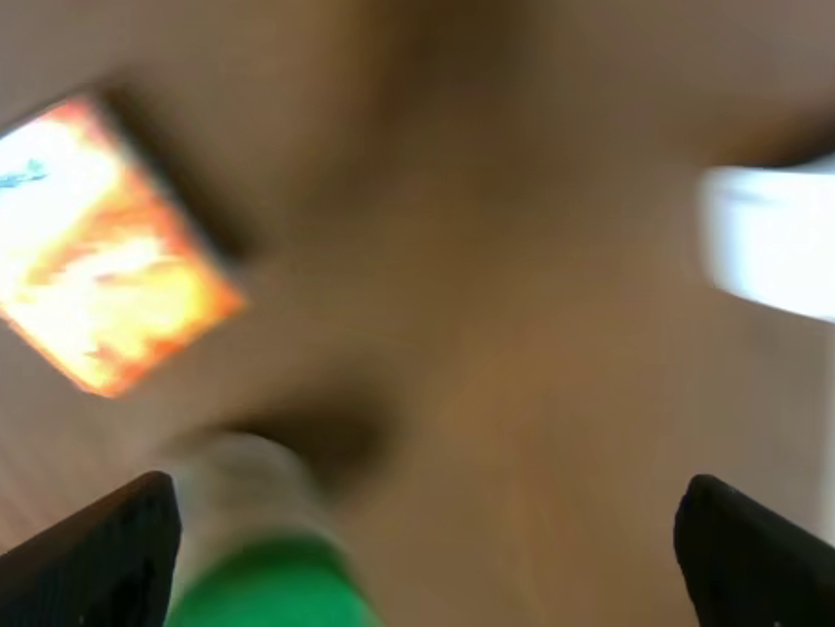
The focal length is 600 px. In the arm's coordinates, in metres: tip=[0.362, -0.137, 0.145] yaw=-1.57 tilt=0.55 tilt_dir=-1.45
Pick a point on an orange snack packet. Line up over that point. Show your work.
Orange snack packet: at (48, 223)
Where the gripper would land: (202, 250)
Error right in the image ≈ -0.045 m
Error up in the image ≈ 0.018 m
Image right, in the arm's axes = (cos(yaw), sin(yaw)) = (cos(-1.57), sin(-1.57)) = (0.001, -1.000)
Image up, in the arm's axes = (-sin(yaw), cos(yaw)) = (1.000, 0.001)
Move = error right × image right + error up × image up = -0.045 × (0.001, -1.000) + 0.018 × (1.000, 0.001) = (0.018, 0.045) m
Target = tip + move = (0.362, -0.137) + (0.018, 0.045) = (0.380, -0.092) m
Distance to move = √(0.018² + 0.045²) = 0.048 m
Already lined up (within 0.02 m)? 0.048 ≥ 0.02, so no
